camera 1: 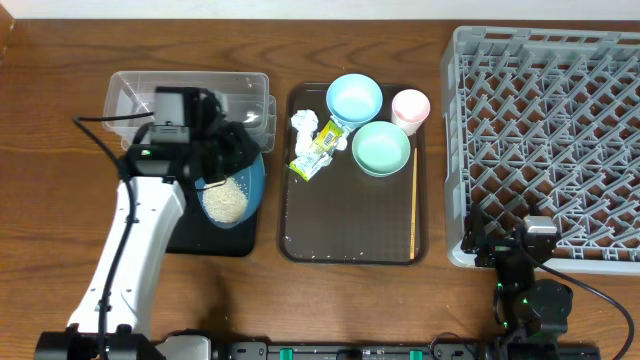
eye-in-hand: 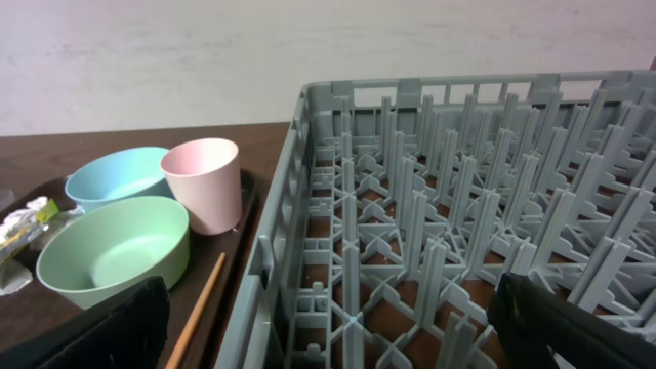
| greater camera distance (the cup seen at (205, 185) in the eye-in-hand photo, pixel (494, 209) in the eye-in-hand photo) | cup seen at (205, 185) in the eye-in-hand photo |
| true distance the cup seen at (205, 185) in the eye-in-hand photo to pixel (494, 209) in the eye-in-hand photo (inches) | 9.7 |
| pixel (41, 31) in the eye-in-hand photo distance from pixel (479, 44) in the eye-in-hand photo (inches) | 27.9 |
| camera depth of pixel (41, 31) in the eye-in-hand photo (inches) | 21.0 |
